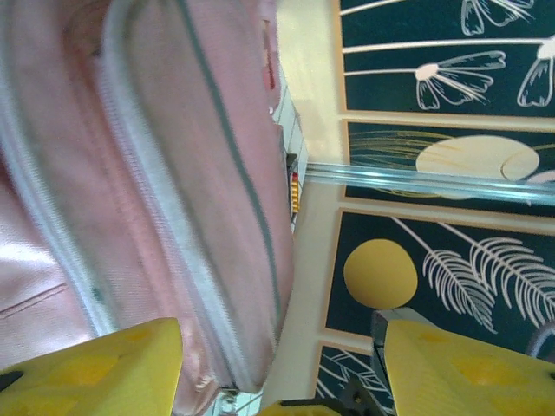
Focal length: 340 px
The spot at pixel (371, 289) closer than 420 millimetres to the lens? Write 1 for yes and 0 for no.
0
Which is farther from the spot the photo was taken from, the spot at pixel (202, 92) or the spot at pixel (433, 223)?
The spot at pixel (433, 223).
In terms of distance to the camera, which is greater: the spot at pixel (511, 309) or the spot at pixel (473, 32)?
The spot at pixel (511, 309).
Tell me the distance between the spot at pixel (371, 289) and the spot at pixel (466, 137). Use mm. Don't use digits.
Four hundred eleven millimetres.
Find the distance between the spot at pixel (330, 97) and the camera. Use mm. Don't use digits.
Six hundred seventy-two millimetres.
